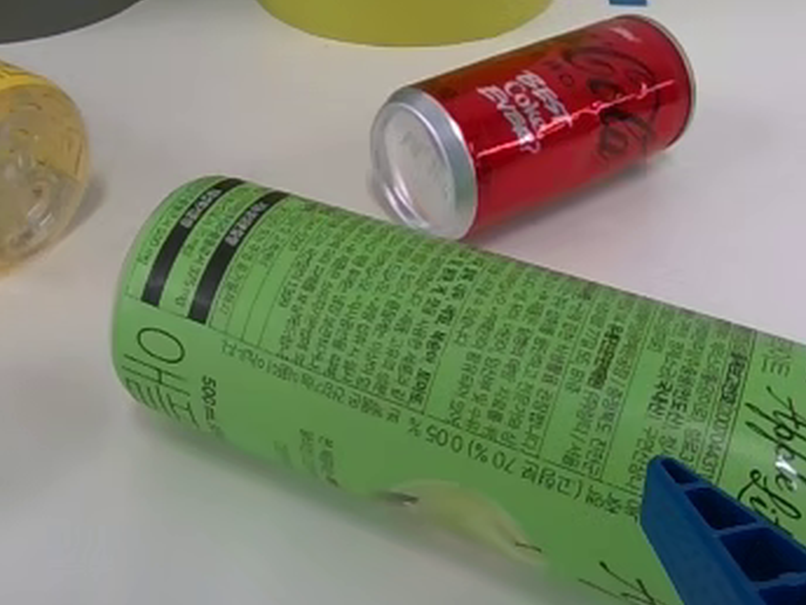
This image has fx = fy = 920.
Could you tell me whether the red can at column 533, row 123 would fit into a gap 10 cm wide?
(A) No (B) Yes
B
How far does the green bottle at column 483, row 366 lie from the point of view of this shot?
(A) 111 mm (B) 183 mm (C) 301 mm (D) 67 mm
B
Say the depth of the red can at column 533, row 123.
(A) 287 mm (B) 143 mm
A
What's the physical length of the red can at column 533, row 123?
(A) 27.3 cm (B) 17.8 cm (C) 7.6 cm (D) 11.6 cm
D
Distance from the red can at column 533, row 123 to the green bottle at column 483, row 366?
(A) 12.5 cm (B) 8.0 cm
A
